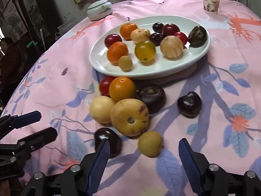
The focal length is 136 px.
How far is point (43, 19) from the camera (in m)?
1.042
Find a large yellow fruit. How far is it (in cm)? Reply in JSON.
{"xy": [129, 116], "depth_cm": 15.0}
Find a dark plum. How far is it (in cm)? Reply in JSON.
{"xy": [114, 142], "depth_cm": 14.7}
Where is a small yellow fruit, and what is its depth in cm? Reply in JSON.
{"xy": [150, 143], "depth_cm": 14.0}
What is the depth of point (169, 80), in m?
0.211
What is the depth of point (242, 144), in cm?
13.0
